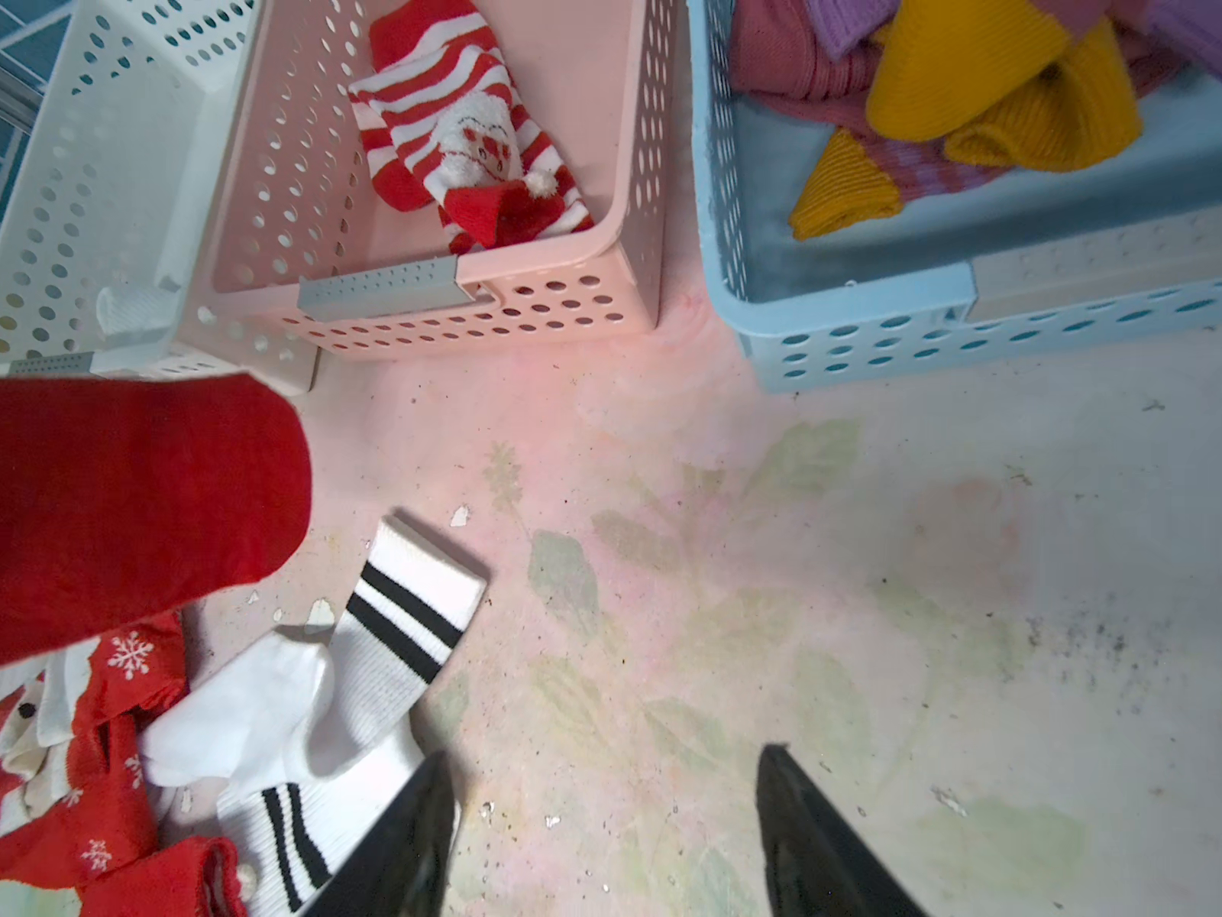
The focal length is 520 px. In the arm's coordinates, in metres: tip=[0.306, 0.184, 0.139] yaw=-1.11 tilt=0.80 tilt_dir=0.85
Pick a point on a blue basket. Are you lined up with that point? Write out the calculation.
Blue basket: pixel (1168, 240)
Where the gripper would land if lowered vertically: (706, 690)
Offset right in the picture ≈ 0.125 m
Offset up in the picture ≈ 0.105 m
Picture right, in the arm's axes = (cos(yaw), sin(yaw)) = (cos(-1.11), sin(-1.11)) = (0.445, -0.896)
Picture up, in the arm's axes = (-sin(yaw), cos(yaw)) = (0.896, 0.445)
Move = offset right * picture right + offset up * picture up = 0.125 * (0.445, -0.896) + 0.105 * (0.896, 0.445) = (0.150, -0.065) m
Target = tip + move = (0.306, 0.184) + (0.150, -0.065) = (0.456, 0.119) m
Distance to move = sqrt(0.150^2 + (-0.065)^2) = 0.163 m
Lined up (within 0.02 m)? 0.163 >= 0.02, so no
